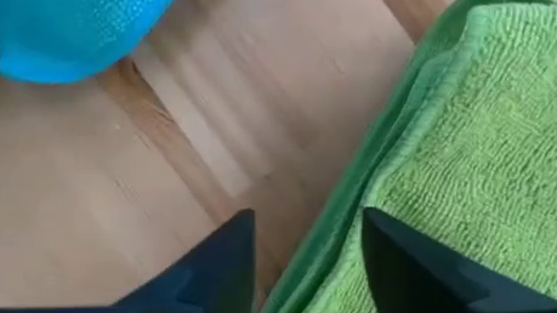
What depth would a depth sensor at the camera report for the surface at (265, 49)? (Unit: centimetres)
Approx. 14.9 cm.

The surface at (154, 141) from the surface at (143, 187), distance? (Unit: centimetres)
Approx. 1.8 cm.

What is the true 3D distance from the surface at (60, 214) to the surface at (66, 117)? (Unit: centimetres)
Approx. 3.6 cm.

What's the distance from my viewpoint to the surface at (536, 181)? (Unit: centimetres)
Approx. 13.2 cm.

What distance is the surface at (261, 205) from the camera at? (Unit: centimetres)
Approx. 14.6 cm.

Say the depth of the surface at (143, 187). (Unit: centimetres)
Approx. 14.6 cm.

